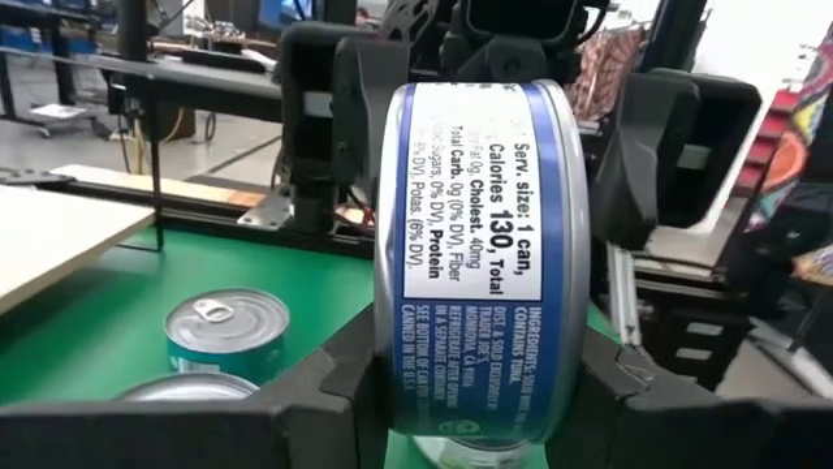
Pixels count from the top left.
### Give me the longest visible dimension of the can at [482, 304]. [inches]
About 2.7in

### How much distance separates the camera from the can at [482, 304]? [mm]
About 69mm

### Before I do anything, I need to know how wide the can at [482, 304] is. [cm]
About 3.6cm

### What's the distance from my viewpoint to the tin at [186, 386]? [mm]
About 207mm

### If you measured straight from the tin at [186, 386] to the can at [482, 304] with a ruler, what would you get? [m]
About 0.197m

